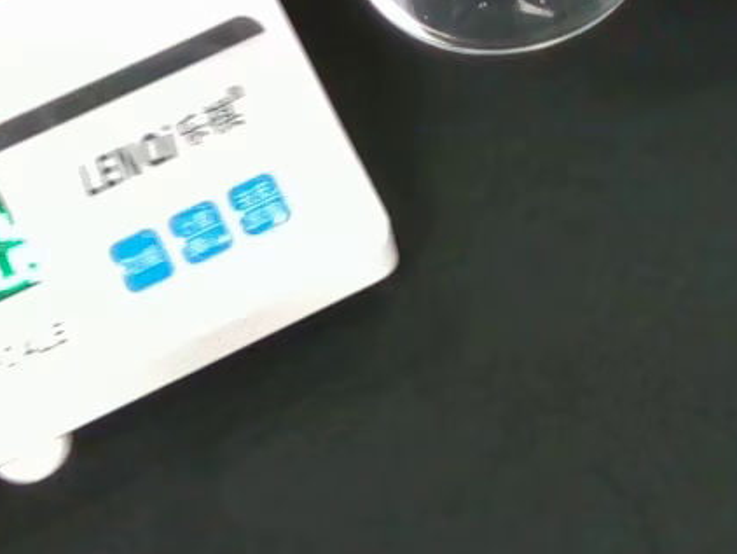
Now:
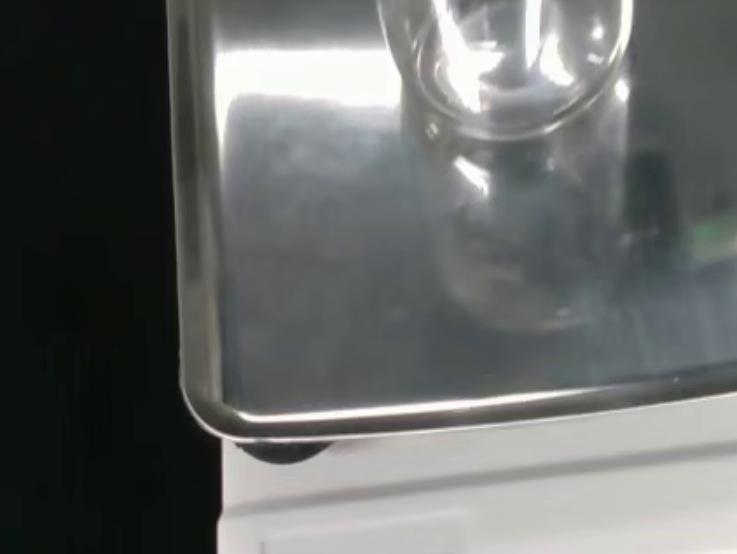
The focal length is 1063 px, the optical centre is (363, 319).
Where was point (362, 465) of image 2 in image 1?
out of view
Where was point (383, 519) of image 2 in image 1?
out of view
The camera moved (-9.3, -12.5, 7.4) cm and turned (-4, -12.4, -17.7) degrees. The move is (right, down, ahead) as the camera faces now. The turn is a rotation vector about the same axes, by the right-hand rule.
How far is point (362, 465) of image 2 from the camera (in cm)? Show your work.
In image 1: out of view, so can't triangulate
Depth by eye: about 21.5 cm
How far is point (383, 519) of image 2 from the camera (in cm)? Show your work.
In image 1: out of view, so can't triangulate
Depth by eye: about 21.0 cm
